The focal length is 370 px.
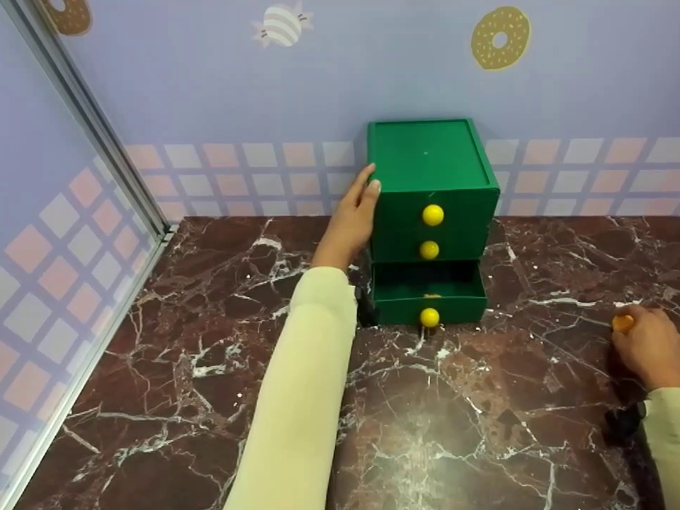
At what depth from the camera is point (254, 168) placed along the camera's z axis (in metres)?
0.781

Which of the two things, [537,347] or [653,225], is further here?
[653,225]

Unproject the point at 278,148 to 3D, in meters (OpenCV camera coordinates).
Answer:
(-0.119, -0.206, 0.742)

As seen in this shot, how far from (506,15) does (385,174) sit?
0.295 meters

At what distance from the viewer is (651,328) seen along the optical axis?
0.469 m

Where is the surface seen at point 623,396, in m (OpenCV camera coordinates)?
(0.412, 0.206, 0.500)

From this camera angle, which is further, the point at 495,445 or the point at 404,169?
the point at 404,169

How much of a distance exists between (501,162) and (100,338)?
836 millimetres

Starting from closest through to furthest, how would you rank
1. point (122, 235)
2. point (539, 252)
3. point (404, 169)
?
point (404, 169) → point (539, 252) → point (122, 235)

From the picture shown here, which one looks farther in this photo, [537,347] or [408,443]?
[537,347]

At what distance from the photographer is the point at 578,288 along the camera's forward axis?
63.9 centimetres

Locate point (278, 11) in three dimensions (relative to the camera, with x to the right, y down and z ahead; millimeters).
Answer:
(-91, -364, 575)

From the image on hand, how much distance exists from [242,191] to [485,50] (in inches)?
21.06

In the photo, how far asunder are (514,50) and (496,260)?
1.180 feet

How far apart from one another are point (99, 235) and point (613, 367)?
924 mm

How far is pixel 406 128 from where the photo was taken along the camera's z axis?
63.4 cm

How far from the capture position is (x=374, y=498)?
0.458 m

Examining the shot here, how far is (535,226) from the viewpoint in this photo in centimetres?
75.9

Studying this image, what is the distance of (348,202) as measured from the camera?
52.0cm

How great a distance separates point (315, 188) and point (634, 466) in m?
0.696

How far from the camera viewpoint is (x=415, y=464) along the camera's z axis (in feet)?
1.569

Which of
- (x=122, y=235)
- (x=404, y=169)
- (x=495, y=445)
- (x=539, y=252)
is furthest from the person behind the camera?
(x=122, y=235)

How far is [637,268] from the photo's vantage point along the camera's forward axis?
65.3 cm
